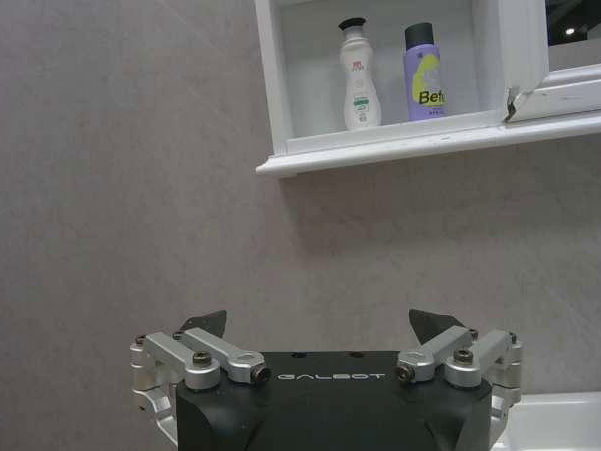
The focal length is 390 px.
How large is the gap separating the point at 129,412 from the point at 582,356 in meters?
0.735

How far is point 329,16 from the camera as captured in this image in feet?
1.866

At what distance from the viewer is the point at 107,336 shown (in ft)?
2.187

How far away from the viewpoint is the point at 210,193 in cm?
61.9

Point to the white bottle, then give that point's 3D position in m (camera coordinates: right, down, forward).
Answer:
(356,75), at (0.073, -0.196, 0.512)

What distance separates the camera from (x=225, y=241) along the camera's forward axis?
0.623 metres

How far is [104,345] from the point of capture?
26.34 inches

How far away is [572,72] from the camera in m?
0.428

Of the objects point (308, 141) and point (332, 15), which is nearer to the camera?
point (308, 141)

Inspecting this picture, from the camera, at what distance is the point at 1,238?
67.5cm

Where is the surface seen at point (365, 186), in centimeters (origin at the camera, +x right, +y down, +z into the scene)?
(9.6, -5.9, 58.4)

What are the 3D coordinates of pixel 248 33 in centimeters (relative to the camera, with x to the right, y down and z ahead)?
(-7.8, -29.1, 58.8)

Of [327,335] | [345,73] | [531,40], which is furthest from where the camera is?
[327,335]

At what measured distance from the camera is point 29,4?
2.076 ft

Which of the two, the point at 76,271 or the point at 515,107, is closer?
the point at 515,107

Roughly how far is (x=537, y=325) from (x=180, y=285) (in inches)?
21.79

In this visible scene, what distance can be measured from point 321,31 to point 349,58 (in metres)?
0.096

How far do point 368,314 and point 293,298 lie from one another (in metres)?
0.118
